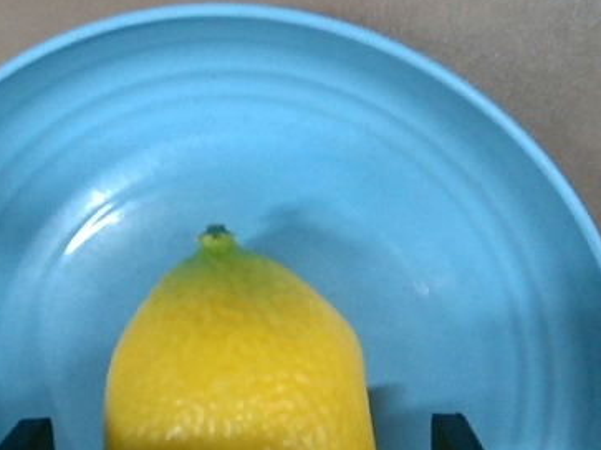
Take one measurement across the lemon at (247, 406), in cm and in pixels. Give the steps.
Physical span ≈ 5.5 cm
Endpoints: (105, 406), (370, 406)
Span in pixels = 370 - 105 = 265 px
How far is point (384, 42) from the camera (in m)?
0.138
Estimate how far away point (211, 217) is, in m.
0.169
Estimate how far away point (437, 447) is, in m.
0.142
